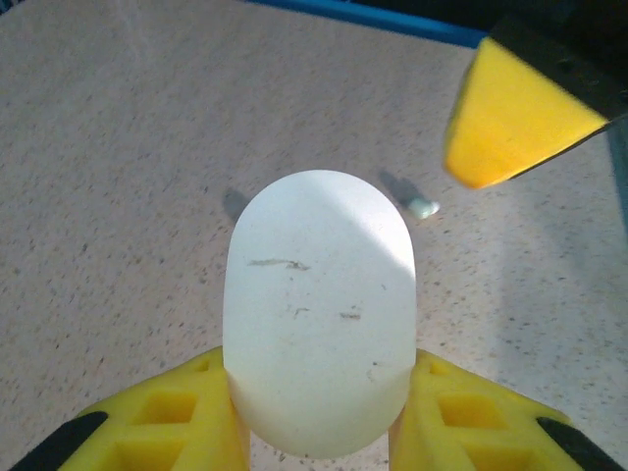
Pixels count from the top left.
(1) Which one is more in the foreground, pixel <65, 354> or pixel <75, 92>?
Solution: pixel <65, 354>
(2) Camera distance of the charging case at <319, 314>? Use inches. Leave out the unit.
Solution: 3.0
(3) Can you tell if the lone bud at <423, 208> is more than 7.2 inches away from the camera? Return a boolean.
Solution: True
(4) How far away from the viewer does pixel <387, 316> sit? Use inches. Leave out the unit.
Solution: 3.0
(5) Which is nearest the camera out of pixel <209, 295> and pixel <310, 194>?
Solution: pixel <310, 194>
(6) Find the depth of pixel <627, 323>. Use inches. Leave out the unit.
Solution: 10.9
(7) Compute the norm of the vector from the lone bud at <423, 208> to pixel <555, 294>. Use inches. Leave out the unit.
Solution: 4.7
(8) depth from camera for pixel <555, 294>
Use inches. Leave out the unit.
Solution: 11.3
